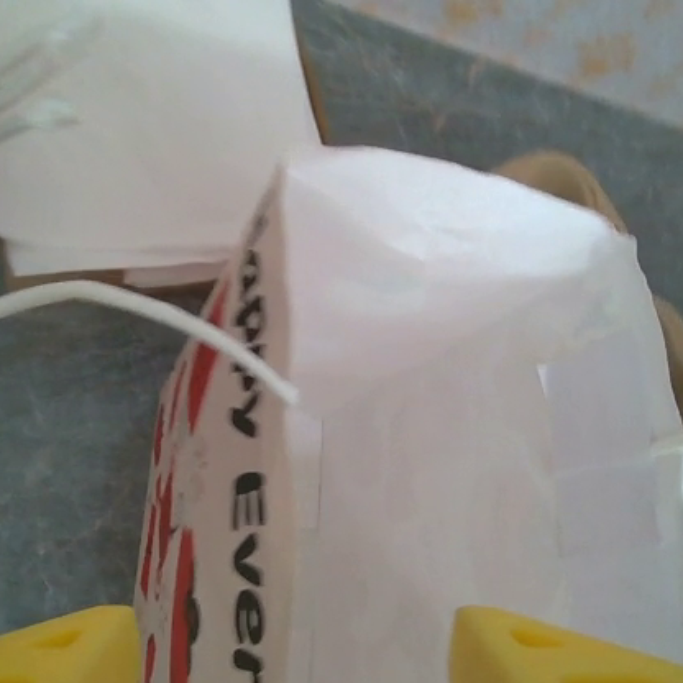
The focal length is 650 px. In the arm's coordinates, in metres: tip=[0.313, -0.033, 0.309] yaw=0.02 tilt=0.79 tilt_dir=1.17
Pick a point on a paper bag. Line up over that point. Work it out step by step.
Paper bag: at (462, 327)
Spot straight below the gripper: (97, 585)
Offset right in the picture: about 0.113 m
Offset up in the picture: about 0.099 m
Picture right, in the arm's axes = (cos(yaw), sin(yaw)) = (cos(0.02), sin(0.02)) = (1.000, 0.020)
Picture up, in the arm's axes = (-sin(yaw), cos(yaw)) = (-0.020, 1.000)
Move = offset right * picture right + offset up * picture up = 0.113 * (1.000, 0.020) + 0.099 * (-0.020, 1.000) = (0.111, 0.101) m
New position = tip + move = (0.313, -0.033) + (0.111, 0.101) = (0.424, 0.068) m
Distance to move = sqrt(0.111^2 + 0.101^2) = 0.150 m
Lined up to begin with (within 0.02 m)? 0.150 >= 0.02, so no
